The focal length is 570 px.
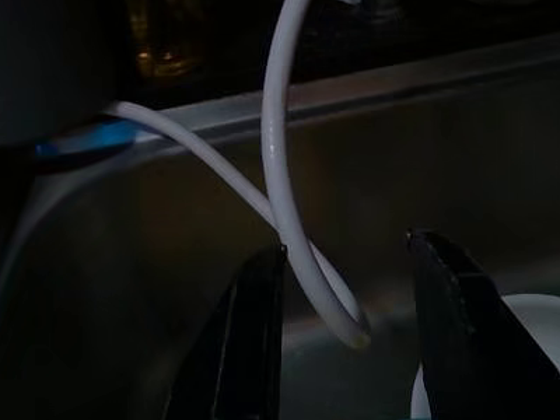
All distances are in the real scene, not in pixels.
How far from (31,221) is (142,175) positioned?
0.233 feet

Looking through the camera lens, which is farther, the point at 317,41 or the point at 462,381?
the point at 317,41

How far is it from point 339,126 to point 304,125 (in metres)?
0.024

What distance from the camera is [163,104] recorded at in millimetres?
380

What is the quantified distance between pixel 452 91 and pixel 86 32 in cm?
23.9

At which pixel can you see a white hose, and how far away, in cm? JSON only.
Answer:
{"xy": [275, 94], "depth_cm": 23.9}

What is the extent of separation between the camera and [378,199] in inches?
15.80

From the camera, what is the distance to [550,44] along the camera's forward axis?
381 mm

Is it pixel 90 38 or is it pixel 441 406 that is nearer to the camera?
pixel 441 406

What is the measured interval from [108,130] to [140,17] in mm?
78

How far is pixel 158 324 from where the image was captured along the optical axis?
1.327 ft

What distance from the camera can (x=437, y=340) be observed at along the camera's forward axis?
8.8 cm

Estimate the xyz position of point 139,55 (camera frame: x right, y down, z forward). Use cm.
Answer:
(-9.5, -10.6, 37.9)

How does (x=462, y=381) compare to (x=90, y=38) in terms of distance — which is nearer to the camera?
(x=462, y=381)

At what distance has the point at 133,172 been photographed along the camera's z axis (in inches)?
14.27

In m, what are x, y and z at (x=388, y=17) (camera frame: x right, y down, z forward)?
(0.081, -0.145, 0.405)

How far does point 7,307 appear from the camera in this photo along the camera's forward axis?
284mm

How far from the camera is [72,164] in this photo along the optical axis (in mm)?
361
